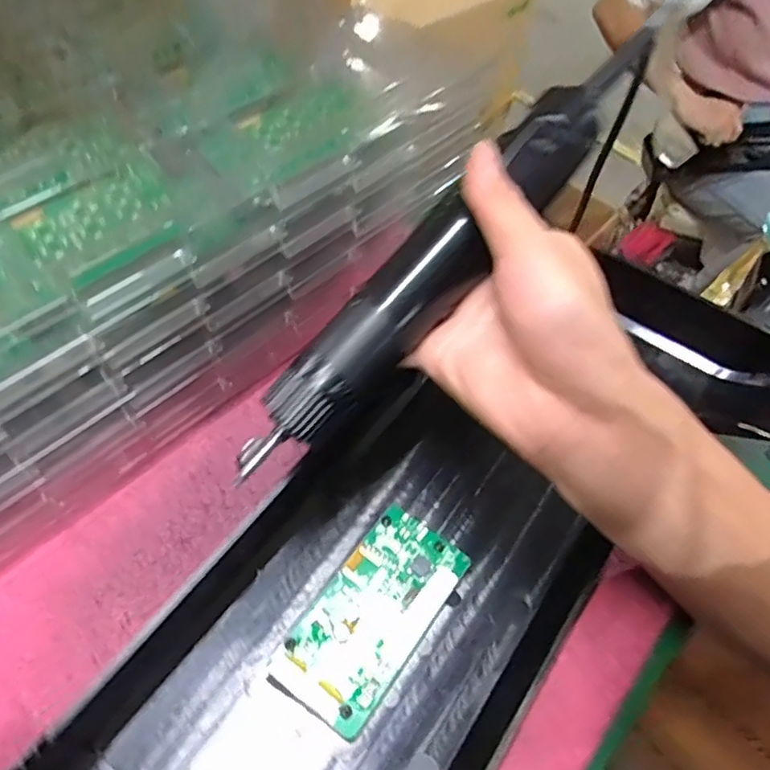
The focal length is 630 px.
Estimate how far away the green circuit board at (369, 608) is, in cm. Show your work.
Edges: (432, 529), (308, 710)
Physical size ≈ 10.1 cm
Size in pixels = √((432 − 308)² + (710 − 529)²) = 219 px
Depth = focal length × physical size ÷ size in pixels = 630 × 10.1 ÷ 219 = 29.1 cm
